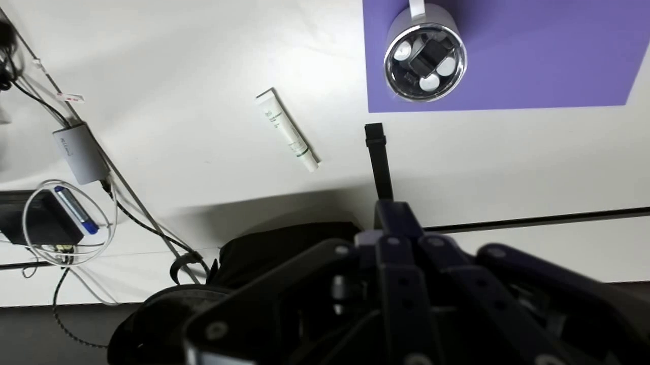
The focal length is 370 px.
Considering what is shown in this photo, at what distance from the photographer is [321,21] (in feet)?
1.58

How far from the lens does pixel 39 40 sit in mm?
564

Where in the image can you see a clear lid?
(414, 75)

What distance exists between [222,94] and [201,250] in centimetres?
38.9

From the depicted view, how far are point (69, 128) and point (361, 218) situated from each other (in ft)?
1.73

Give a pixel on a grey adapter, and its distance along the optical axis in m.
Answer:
(80,154), 0.651 m

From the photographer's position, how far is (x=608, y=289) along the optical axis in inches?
4.06

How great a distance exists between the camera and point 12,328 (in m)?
1.10

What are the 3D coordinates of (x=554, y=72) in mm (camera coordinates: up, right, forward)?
(142, 287, 469)

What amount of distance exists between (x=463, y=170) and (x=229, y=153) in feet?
1.26

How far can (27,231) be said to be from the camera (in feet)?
2.66

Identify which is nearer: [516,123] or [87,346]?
[516,123]

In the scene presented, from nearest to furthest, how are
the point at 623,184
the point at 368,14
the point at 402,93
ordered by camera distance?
the point at 402,93
the point at 368,14
the point at 623,184

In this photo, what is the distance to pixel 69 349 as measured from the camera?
3.372 ft

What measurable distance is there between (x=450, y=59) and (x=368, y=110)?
6.55 inches

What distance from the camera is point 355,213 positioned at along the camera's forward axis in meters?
0.67

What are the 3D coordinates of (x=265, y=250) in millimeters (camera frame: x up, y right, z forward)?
(-116, -106, 651)

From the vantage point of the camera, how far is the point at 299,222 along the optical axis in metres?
0.71

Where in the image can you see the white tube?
(287,126)

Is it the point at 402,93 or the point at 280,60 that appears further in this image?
the point at 280,60
